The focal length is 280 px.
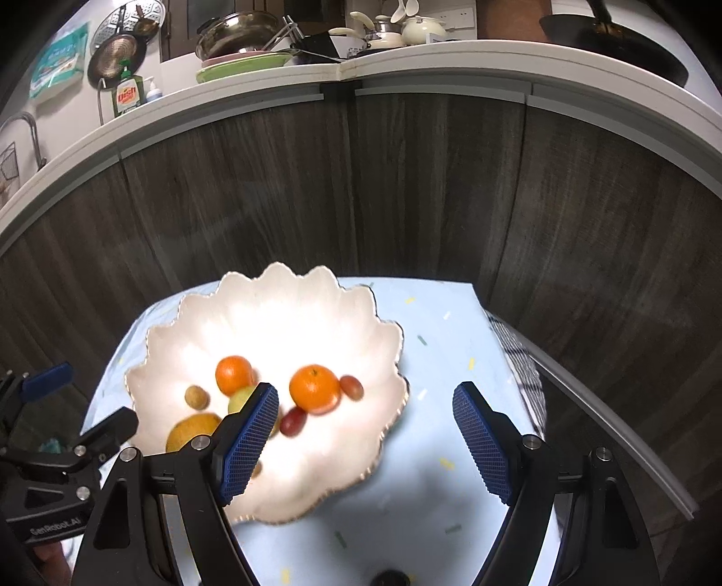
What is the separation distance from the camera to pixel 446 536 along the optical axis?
15.9cm

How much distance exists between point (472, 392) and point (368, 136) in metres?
0.501

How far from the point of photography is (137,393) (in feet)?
0.662

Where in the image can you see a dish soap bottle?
(129, 97)

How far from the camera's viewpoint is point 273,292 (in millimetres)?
322

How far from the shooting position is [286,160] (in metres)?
0.463

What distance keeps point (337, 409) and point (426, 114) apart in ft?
1.311

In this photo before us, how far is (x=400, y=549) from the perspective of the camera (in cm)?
15.6

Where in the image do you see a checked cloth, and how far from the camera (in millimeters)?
(519,361), 279 millimeters

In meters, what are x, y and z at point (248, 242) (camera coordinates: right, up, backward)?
(-0.234, 0.138, -0.518)

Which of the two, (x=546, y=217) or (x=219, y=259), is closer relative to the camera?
(x=546, y=217)

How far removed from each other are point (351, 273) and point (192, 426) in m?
0.587

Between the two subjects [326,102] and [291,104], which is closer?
[291,104]

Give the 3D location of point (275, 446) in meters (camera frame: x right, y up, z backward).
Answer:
(-0.082, -0.124, -0.223)

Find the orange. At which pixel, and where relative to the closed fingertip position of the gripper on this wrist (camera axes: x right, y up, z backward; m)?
(315,388), offset (-0.044, -0.030, -0.102)

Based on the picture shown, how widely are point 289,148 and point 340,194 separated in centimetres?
16.5

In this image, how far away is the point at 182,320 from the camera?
0.280 meters

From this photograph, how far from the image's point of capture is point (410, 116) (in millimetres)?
345

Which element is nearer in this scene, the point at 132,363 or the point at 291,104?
the point at 132,363

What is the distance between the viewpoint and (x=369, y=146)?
0.462 metres
